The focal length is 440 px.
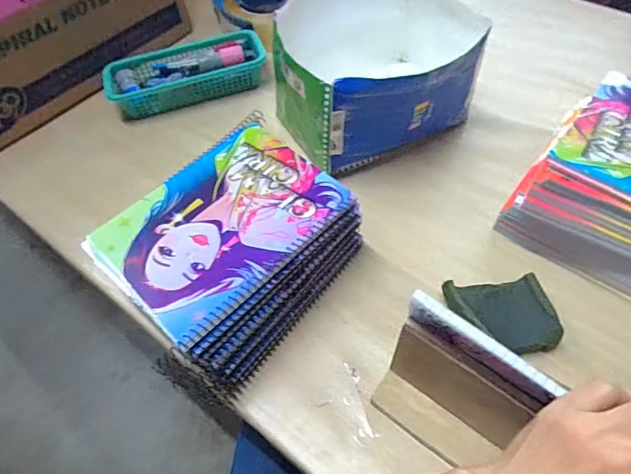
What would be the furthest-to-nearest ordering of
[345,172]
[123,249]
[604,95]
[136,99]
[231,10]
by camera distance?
[231,10] → [136,99] → [345,172] → [604,95] → [123,249]

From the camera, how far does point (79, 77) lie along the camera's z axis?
2.135 feet

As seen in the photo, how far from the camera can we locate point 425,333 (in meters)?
0.31

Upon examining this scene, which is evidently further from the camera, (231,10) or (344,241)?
(231,10)

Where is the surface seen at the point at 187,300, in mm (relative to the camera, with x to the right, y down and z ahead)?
(-101, 50, 346)

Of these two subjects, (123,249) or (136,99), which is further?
(136,99)

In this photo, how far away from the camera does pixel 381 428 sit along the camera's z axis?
1.256 feet

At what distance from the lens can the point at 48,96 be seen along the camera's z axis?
0.63 meters

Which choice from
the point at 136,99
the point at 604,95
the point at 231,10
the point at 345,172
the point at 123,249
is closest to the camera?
the point at 123,249

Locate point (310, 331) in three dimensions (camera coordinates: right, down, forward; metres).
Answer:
(-0.005, 0.094, 0.434)

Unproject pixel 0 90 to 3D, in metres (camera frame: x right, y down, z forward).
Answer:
(-0.426, -0.198, 0.590)

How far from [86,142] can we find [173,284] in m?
0.38

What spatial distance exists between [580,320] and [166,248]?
40.1 centimetres

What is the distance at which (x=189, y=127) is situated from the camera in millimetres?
648

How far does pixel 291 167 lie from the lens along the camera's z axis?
0.42 meters

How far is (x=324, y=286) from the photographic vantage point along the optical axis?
45.8cm

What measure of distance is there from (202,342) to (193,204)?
0.13m

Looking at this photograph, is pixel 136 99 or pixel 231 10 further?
pixel 231 10

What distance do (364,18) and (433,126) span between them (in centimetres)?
21.2

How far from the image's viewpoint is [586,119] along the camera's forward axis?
41.2 cm

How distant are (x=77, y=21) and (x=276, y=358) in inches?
21.73

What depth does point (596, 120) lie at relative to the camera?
41.5 centimetres

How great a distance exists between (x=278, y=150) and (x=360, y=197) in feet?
0.48
